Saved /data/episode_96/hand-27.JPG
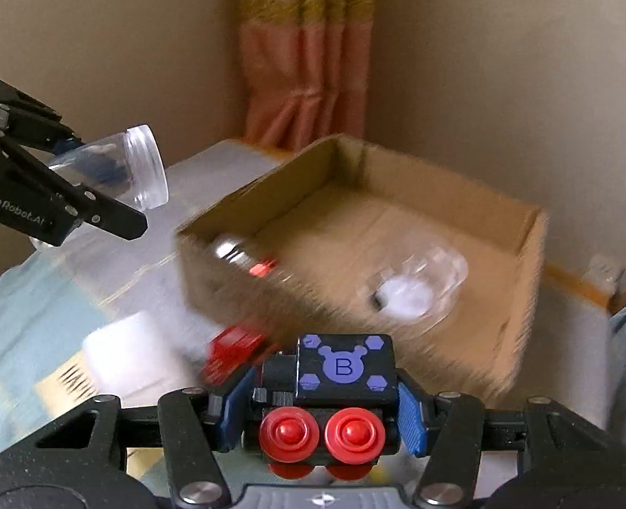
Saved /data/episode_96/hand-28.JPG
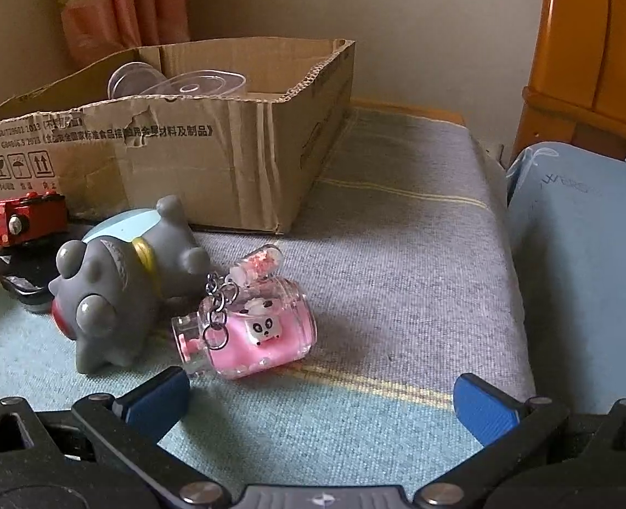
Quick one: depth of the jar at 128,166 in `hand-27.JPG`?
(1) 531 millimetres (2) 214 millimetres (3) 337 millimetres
(2)
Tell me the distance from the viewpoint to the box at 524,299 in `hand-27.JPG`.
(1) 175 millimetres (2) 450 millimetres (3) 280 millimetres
(3)
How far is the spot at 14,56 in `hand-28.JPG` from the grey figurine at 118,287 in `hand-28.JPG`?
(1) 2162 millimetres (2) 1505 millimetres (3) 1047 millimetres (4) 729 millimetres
(4)
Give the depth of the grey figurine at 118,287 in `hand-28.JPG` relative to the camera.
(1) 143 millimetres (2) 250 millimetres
(1)
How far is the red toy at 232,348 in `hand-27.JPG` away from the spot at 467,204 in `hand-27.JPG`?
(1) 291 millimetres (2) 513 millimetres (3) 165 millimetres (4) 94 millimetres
(1)
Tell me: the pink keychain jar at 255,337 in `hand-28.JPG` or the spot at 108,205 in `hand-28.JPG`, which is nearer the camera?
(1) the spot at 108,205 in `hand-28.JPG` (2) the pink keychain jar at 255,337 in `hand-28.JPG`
(2)
